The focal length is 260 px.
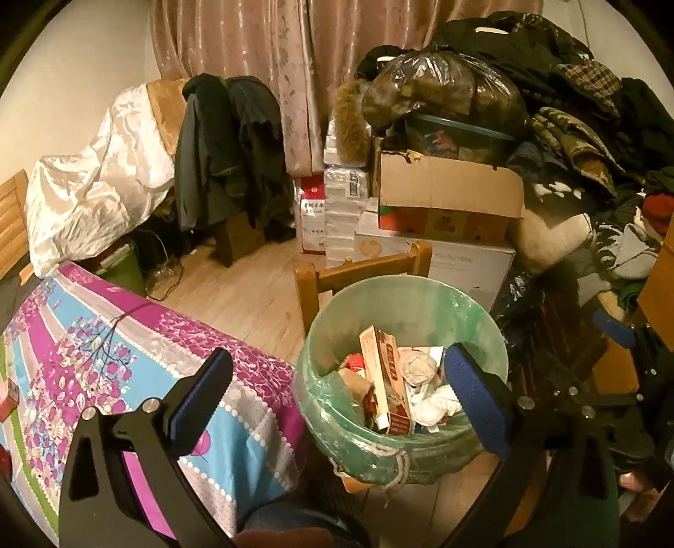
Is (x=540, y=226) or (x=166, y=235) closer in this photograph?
(x=540, y=226)

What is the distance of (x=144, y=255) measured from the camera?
1169 millimetres

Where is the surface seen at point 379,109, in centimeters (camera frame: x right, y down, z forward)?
(9.8, -41.4, 53.4)

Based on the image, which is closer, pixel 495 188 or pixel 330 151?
pixel 495 188

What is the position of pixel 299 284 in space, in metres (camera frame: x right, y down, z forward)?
(-0.062, 0.010, 0.399)

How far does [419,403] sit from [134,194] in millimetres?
1428

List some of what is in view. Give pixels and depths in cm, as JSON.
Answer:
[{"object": "floral bedspread", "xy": [127, 337], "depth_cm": 29.4}, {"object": "stacked boxes", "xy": [447, 198], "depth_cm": 56.4}, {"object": "green-lined trash bin", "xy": [405, 321], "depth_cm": 41.0}]

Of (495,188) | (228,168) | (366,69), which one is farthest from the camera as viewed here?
(228,168)

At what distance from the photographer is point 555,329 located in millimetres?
574

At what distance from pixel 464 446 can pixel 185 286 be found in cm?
144.3

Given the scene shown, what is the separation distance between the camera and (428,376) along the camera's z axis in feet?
1.056

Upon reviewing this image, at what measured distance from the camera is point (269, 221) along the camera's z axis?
1.572 meters

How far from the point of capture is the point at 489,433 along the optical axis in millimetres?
63

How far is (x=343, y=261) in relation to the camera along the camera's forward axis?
115.2 cm

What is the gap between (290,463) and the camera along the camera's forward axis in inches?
9.71

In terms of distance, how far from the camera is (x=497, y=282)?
713mm

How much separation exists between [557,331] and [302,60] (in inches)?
58.11

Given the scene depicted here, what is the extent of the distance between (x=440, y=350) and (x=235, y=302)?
1.032 m
